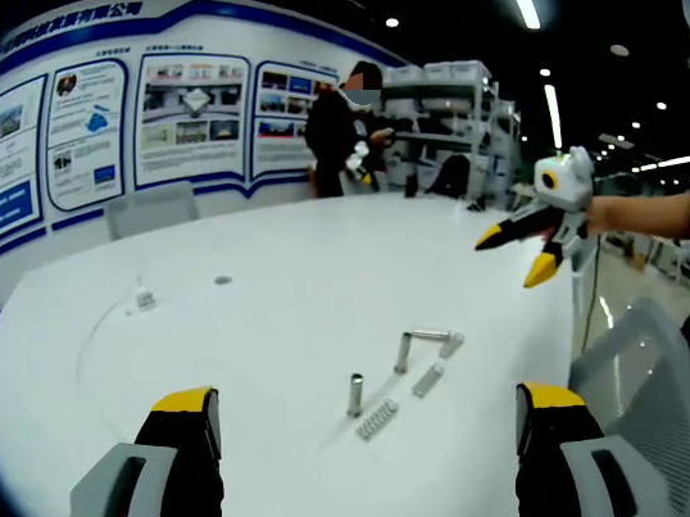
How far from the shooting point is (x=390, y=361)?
1.099ft

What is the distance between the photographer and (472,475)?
174 millimetres

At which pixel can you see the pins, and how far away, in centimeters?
(403, 354), 30.3 centimeters

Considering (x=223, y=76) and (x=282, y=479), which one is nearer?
(x=282, y=479)

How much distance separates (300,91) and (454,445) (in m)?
2.766

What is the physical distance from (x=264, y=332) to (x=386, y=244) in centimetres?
48.1

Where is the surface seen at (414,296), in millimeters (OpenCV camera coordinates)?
(131, 72, 494)

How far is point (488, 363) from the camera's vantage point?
0.321 m

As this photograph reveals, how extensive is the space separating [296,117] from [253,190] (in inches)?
32.25

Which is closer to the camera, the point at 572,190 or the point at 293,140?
the point at 572,190

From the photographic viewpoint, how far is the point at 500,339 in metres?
0.368

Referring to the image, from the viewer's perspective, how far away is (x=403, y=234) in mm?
873

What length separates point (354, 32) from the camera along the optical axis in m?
2.345

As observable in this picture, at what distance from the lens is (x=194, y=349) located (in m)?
0.324

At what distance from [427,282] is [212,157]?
204.3 centimetres

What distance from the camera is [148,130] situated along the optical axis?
1439 mm

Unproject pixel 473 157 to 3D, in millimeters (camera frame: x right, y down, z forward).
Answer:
(1063, -856, 1979)
